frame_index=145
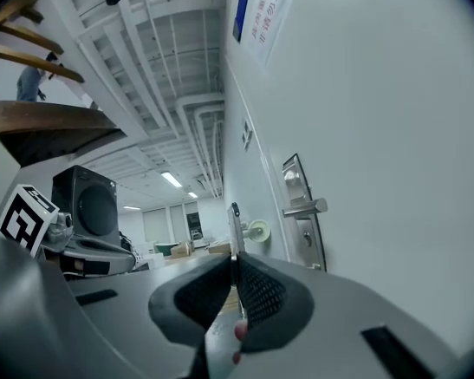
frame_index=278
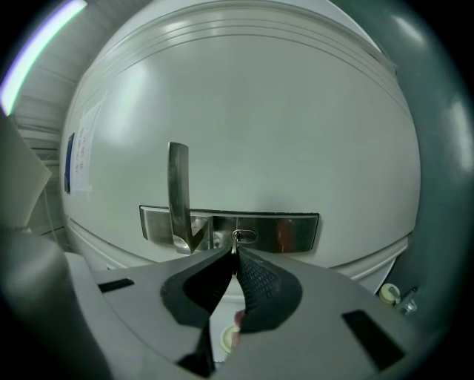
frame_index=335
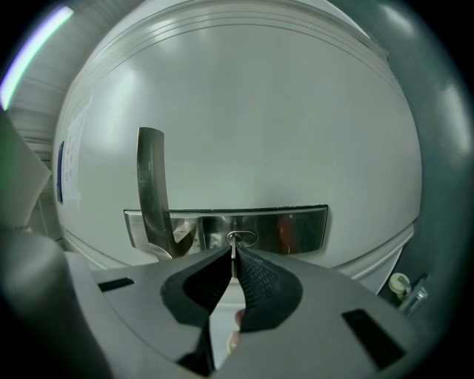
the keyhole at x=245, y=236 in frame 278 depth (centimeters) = 16.5
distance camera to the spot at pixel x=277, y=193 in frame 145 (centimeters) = 46.3
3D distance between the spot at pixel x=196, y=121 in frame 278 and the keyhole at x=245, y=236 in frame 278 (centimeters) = 20.3
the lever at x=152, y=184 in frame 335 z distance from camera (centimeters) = 7.9
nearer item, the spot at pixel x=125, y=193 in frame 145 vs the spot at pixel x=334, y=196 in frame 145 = spot at pixel x=334, y=196 in frame 145
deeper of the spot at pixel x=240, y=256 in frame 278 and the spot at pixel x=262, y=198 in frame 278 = spot at pixel x=262, y=198 in frame 278
